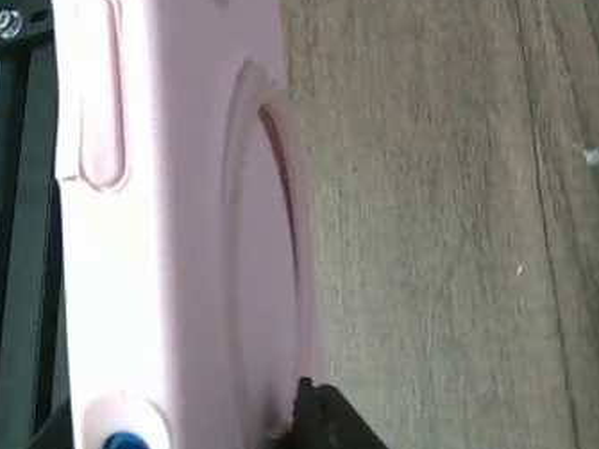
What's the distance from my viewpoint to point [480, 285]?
234 mm.
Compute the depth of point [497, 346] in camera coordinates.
227 mm.
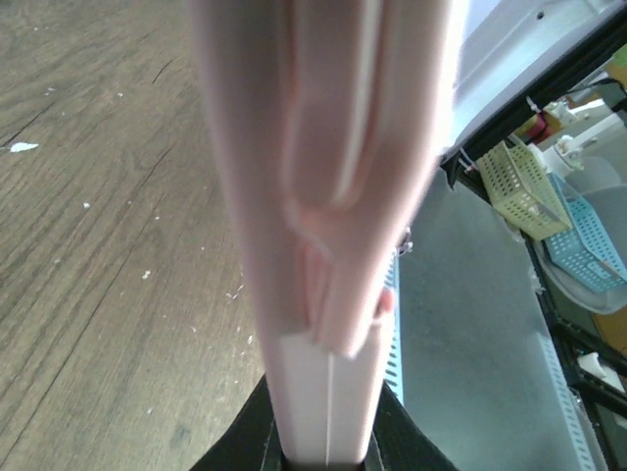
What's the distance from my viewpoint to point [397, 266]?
531 mm.
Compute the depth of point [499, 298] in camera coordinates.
656 mm.
